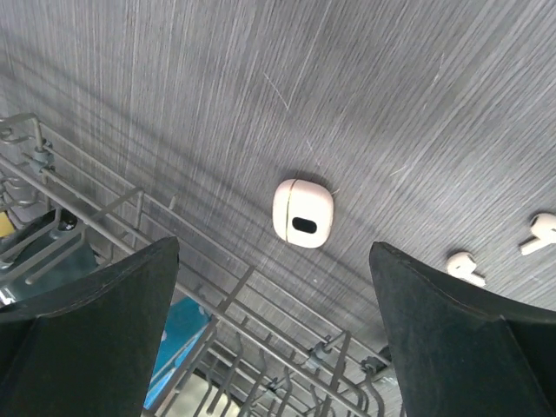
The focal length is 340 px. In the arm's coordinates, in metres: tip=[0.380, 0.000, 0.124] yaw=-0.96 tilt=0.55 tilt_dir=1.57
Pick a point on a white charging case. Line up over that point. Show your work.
White charging case: at (304, 204)
Going straight down, the gripper lands at: (346, 159)
Gap right in the image ≈ -0.019 m
Gap up in the image ≈ -0.029 m
Image right, in the arm's axes = (cos(yaw), sin(yaw)) = (cos(-0.96), sin(-0.96)) = (0.574, -0.819)
Image up, in the arm's axes = (-sin(yaw), cos(yaw)) = (0.819, 0.574)
Move = gap right × image right + gap up × image up = -0.019 × (0.574, -0.819) + (-0.029) × (0.819, 0.574) = (-0.035, -0.001) m
New position = tip + move = (0.380, 0.000) + (-0.035, -0.001) = (0.345, -0.001) m
Length of the move = √((-0.035)² + (-0.001)²) = 0.035 m
Already lined up (within 0.02 m)? 0.035 ≥ 0.02, so no
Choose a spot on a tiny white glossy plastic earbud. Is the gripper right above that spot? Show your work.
Tiny white glossy plastic earbud: at (530, 247)
Going straight down, the gripper lands at: (346, 159)
Gap right in the image ≈ 0.120 m
Gap up in the image ≈ -0.034 m
Image right, in the arm's axes = (cos(yaw), sin(yaw)) = (cos(-0.96), sin(-0.96)) = (0.574, -0.819)
Image up, in the arm's axes = (-sin(yaw), cos(yaw)) = (0.819, 0.574)
Move = gap right × image right + gap up × image up = 0.120 × (0.574, -0.819) + (-0.034) × (0.819, 0.574) = (0.041, -0.118) m
New position = tip + move = (0.380, 0.000) + (0.041, -0.118) = (0.421, -0.118) m
Length of the move = √(0.041² + (-0.118)²) = 0.125 m
Lined up (within 0.02 m)? 0.125 ≥ 0.02, so no
